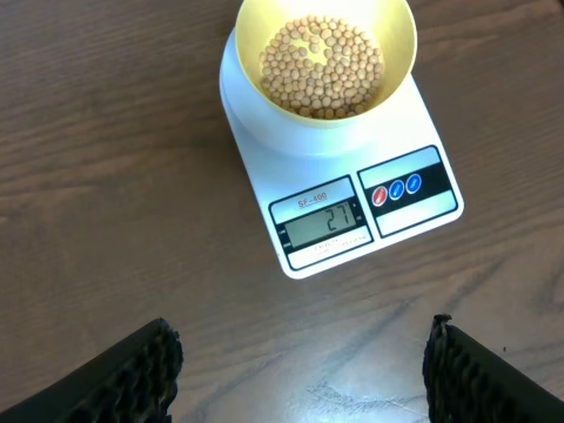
[INFO] the display located at [322, 220] camera range: 29 cm
[INFO] the spot at pixel [239, 396] ↔ the display located at [322, 220] distance: 15 cm
[INFO] camera depth of the spot at pixel [237, 395]: 29 cm
[INFO] the spot at pixel [247, 100] distance from lens: 26 cm
